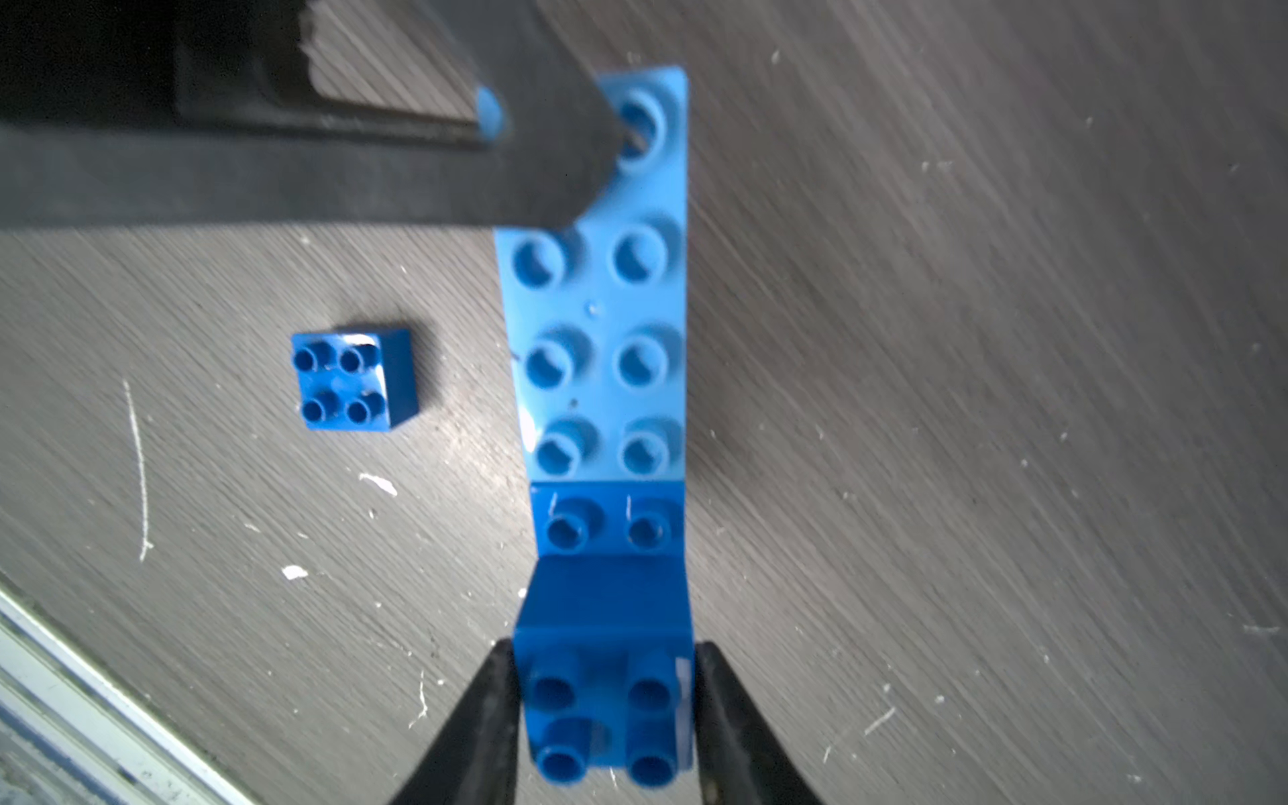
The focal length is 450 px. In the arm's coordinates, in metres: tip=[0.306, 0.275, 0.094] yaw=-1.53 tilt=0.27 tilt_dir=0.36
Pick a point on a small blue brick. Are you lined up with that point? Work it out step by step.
Small blue brick: pixel (355, 373)
Where the gripper would land: (630, 662)
Error right in the image ≈ -0.094 m
Error up in the image ≈ 0.048 m
Image right, in the arm's axes = (cos(yaw), sin(yaw)) = (cos(-1.53), sin(-1.53)) = (0.041, -0.999)
Image up, in the arm's axes = (-sin(yaw), cos(yaw)) = (0.999, 0.041)
Move = error right * image right + error up * image up = -0.094 * (0.041, -0.999) + 0.048 * (0.999, 0.041) = (0.044, 0.096) m
Goal = tip + move = (0.306, 0.275) + (0.044, 0.096) = (0.350, 0.371) m
Length of the move = sqrt(0.044^2 + 0.096^2) = 0.106 m
Lined up (within 0.02 m)? 0.106 >= 0.02, so no
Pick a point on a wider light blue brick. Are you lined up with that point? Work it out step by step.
Wider light blue brick: pixel (592, 283)
Where the gripper would land: (630, 662)
Error right in the image ≈ -0.006 m
Error up in the image ≈ 0.071 m
Image right, in the arm's axes = (cos(yaw), sin(yaw)) = (cos(-1.53), sin(-1.53)) = (0.041, -0.999)
Image up, in the arm's axes = (-sin(yaw), cos(yaw)) = (0.999, 0.041)
Move = error right * image right + error up * image up = -0.006 * (0.041, -0.999) + 0.071 * (0.999, 0.041) = (0.071, 0.009) m
Goal = tip + move = (0.306, 0.275) + (0.071, 0.009) = (0.377, 0.284) m
Length of the move = sqrt(0.071^2 + 0.009^2) = 0.072 m
Lined up (within 0.02 m)? 0.072 >= 0.02, so no
